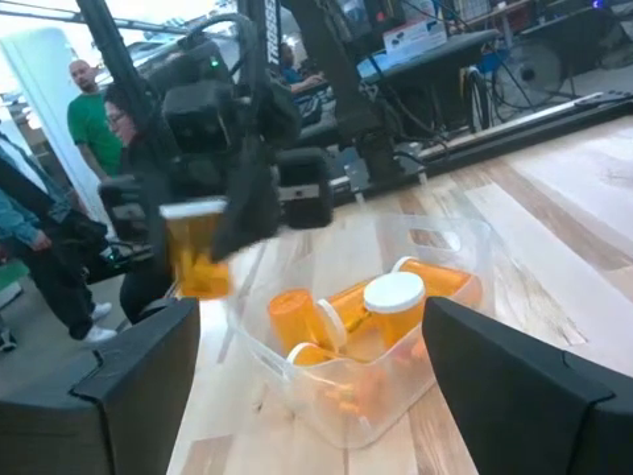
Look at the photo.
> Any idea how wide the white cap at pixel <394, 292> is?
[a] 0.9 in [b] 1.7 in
[b]
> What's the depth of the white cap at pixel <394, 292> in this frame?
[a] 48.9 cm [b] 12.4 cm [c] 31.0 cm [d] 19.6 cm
[c]
